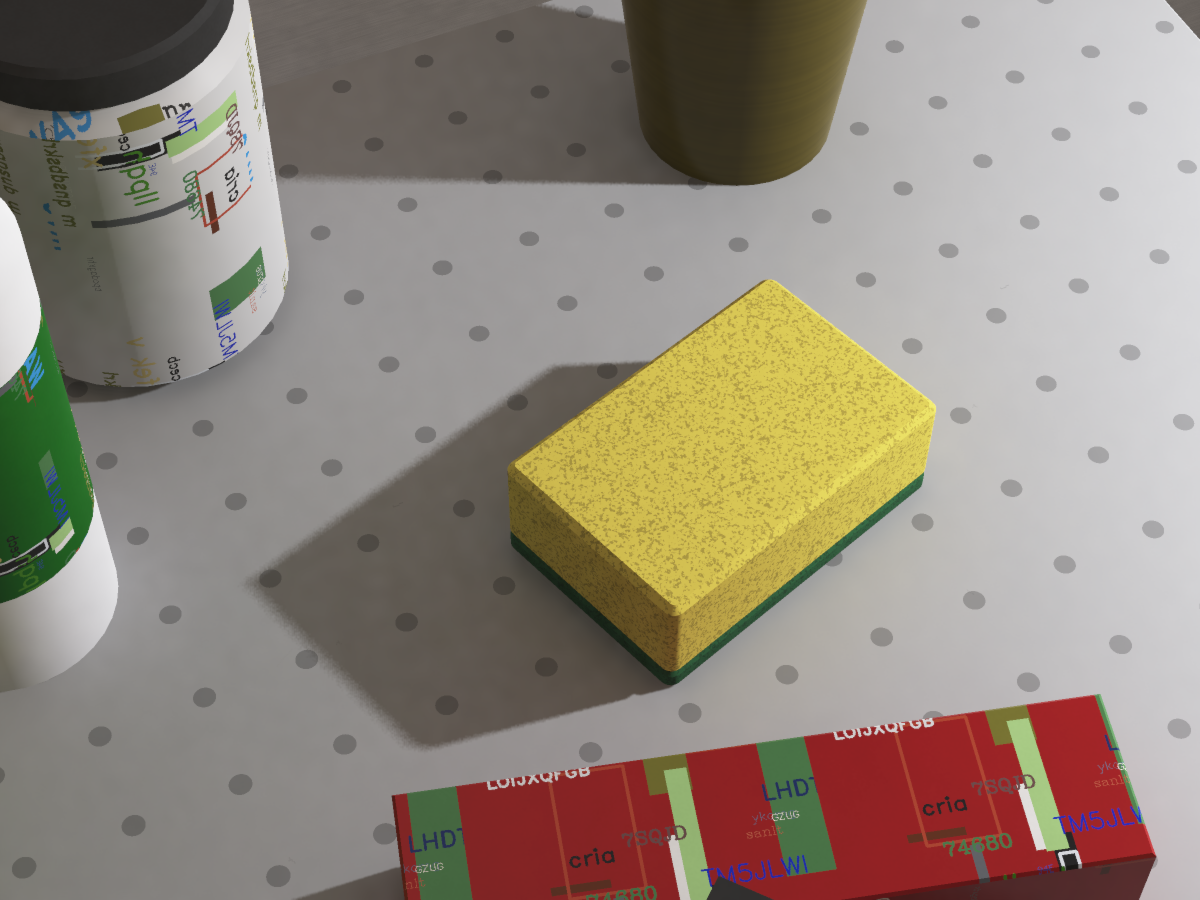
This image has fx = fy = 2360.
Question: What is the distance between the camera and the sponge at (718, 478)?
Options: 92.4 cm | 62.8 cm
Answer: 62.8 cm

Question: Estimate how far from the lens the point at (646, 506) is.
Options: 28.6 cm | 62.3 cm
Answer: 62.3 cm

Question: Tell me the distance from the viewpoint to the point at (50, 360).
Options: 56.8 cm | 97.1 cm
Answer: 56.8 cm

Question: How far away does the point at (689, 583) sit from the point where this was shot?
Options: 60.8 cm | 150.5 cm | 236.7 cm | 95.6 cm
Answer: 60.8 cm

Question: Could you estimate how far the point at (109, 214) is from the camera?
Options: 101.3 cm | 39.0 cm | 163.1 cm | 62.9 cm
Answer: 62.9 cm

Question: Which object has the greater depth, the point at (14, 430) or the point at (84, 431)?
Options: the point at (14, 430) | the point at (84, 431)
Answer: the point at (84, 431)

